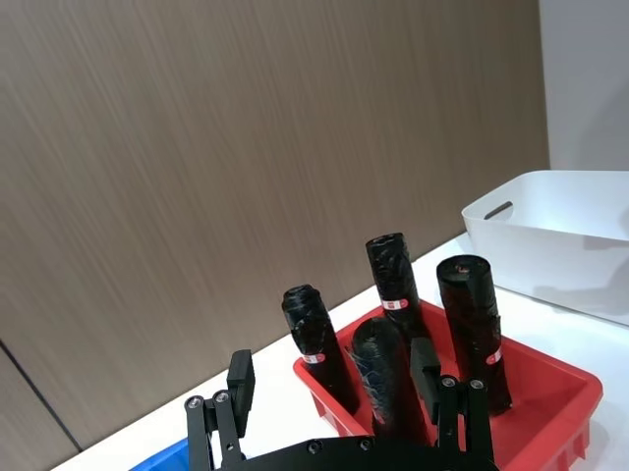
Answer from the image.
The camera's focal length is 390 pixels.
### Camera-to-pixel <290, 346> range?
59.7cm.

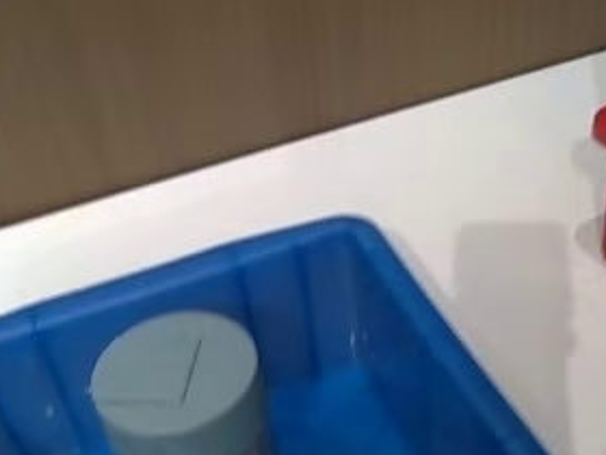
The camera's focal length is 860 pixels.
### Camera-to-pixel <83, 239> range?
45.7cm.

